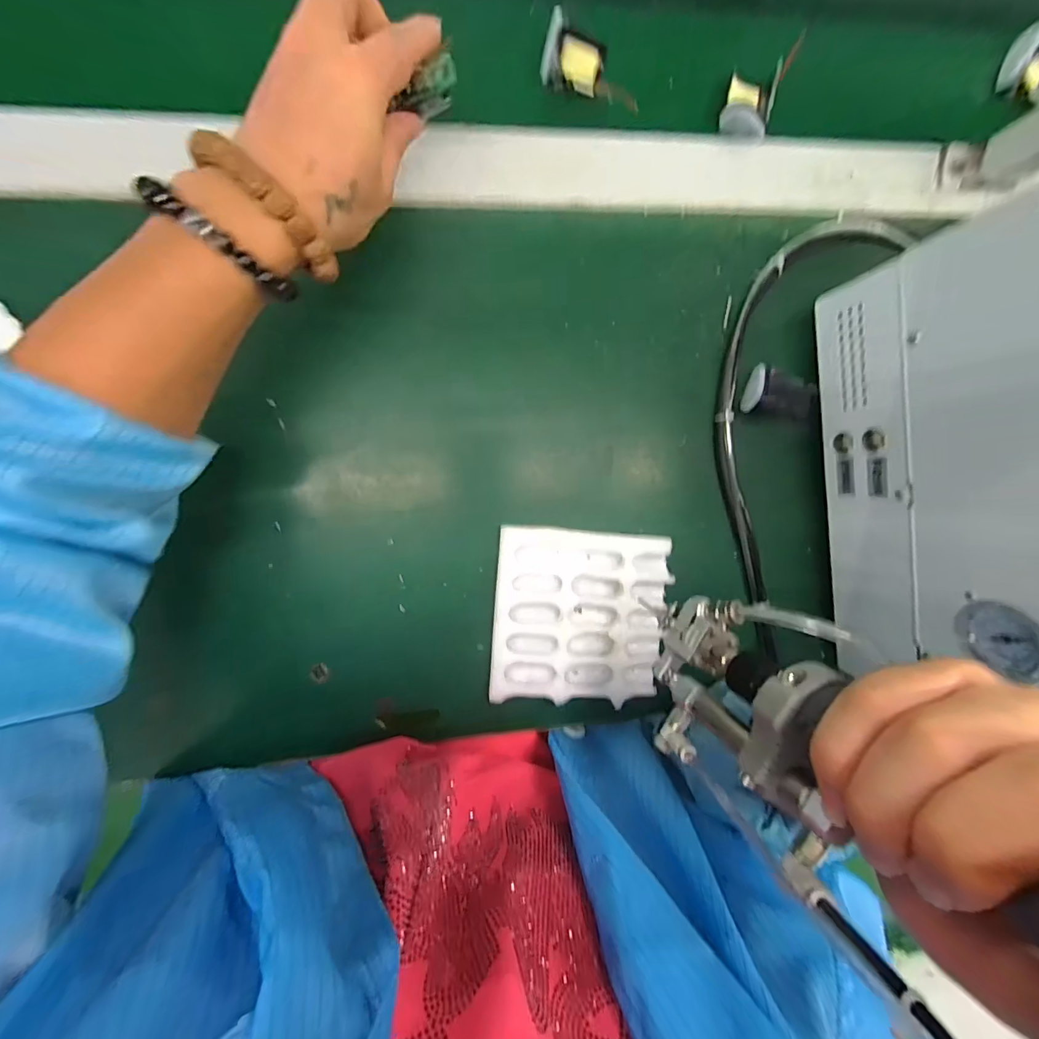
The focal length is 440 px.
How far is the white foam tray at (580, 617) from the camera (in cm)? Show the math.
Edges: (493, 610), (665, 610)
Real size ≈ 13.1 cm
Apparent size = 665 - 493 = 172 px
Depth = focal length · real size / apparent size = 440 · 13.1 / 172 = 33.5 cm
